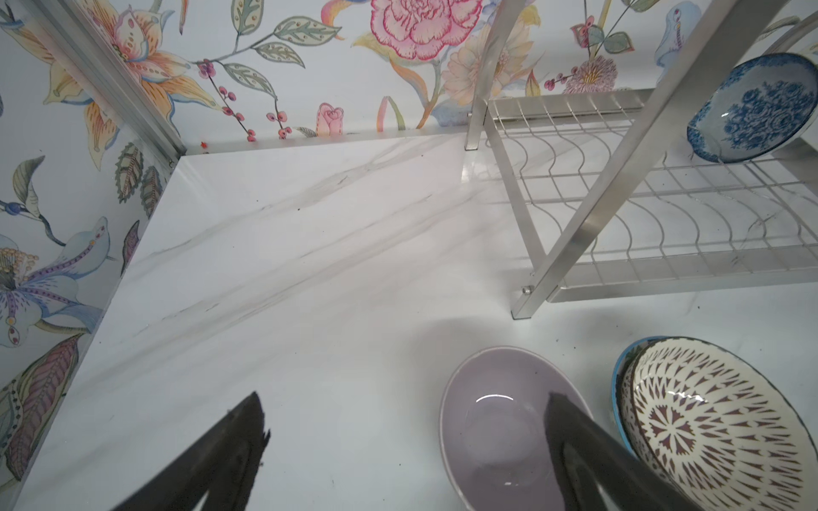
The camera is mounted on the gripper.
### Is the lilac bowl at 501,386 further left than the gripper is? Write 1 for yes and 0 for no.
0

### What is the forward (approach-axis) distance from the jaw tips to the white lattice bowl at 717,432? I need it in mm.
82 millimetres

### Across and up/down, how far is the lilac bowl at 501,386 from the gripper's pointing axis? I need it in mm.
90 millimetres right, 134 millimetres down

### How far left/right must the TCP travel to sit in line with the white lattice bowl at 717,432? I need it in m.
0.256 metres right

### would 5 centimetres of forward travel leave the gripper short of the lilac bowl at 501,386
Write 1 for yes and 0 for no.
1

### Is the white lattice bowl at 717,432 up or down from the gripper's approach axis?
down

